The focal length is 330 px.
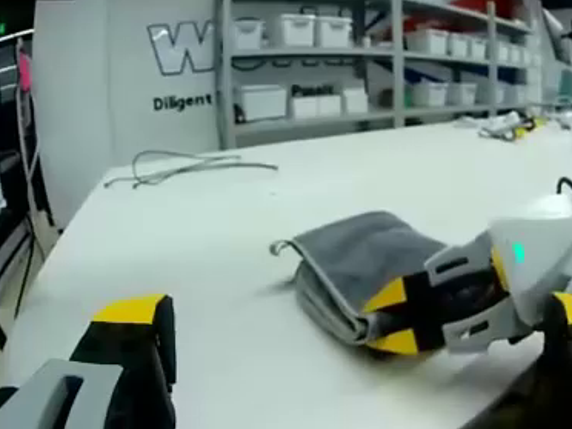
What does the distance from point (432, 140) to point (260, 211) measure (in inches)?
33.25

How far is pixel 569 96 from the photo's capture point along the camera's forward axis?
1.430 m

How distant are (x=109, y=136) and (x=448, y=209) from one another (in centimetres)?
261.7

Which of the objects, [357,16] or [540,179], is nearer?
[540,179]

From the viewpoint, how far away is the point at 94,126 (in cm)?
223.7

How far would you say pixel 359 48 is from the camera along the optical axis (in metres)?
2.356

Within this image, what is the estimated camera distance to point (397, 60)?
8.111ft

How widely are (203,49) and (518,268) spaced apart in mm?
2923

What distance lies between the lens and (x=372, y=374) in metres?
0.253

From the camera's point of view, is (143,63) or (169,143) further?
(169,143)

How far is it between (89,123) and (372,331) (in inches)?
105.81

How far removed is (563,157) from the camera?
0.755 m

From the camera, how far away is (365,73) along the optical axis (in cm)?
302.2

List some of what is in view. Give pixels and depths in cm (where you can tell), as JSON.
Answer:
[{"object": "white table", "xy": [245, 236], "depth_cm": 54.3}, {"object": "loose cable", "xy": [183, 163]}, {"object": "folded grey towel", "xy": [349, 263], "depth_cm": 34.1}]

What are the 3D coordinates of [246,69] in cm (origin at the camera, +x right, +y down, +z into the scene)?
(-39.1, -125.5, 269.9)

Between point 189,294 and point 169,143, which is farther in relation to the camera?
point 169,143

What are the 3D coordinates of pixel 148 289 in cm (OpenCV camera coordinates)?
(-18.6, 10.4, 40.3)

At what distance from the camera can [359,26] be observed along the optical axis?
9.440 ft
